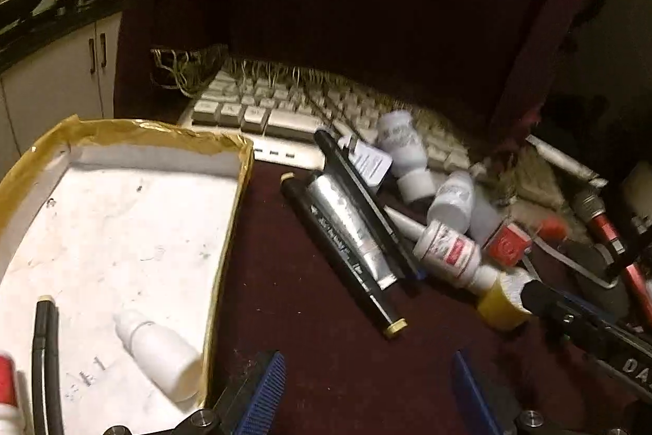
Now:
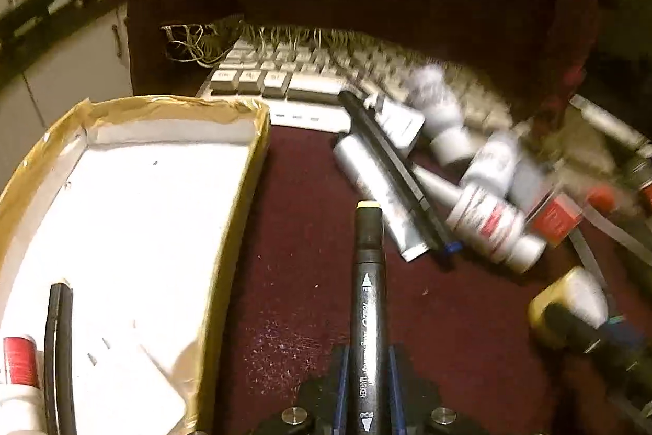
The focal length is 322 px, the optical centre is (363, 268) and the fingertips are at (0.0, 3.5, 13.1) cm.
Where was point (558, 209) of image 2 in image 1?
[510, 235]
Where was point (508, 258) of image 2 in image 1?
[470, 283]
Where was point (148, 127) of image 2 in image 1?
[134, 151]
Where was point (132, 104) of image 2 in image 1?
[120, 127]
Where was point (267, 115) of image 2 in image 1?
[251, 151]
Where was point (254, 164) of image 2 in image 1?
[241, 196]
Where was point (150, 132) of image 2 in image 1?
[136, 157]
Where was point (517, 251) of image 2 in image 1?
[478, 277]
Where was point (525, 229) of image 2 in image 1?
[482, 259]
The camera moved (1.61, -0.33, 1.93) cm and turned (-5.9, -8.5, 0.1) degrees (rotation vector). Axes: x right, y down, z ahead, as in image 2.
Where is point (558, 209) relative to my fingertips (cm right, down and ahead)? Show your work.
Same point in image 1: (510, 235)
Lens distortion: too large to triangulate
Estimated depth ~ 18.1 cm
Right of the camera ~ 12.8 cm
Down from the camera ~ -3.9 cm
Offset = (right, down, depth) - fingertips = (12.8, -3.9, 18.1) - (0.0, 3.5, 13.1) = (12.8, -7.4, 5.0) cm
Between the fingers? no
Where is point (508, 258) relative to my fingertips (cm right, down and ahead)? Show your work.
Same point in image 1: (470, 283)
Lens distortion: too large to triangulate
Estimated depth ~ 20.4 cm
Right of the camera ~ 9.9 cm
Down from the camera ~ -0.7 cm
Offset = (right, down, depth) - fingertips = (9.9, -0.7, 20.4) - (0.0, 3.5, 13.1) = (9.9, -4.2, 7.3) cm
Between the fingers? no
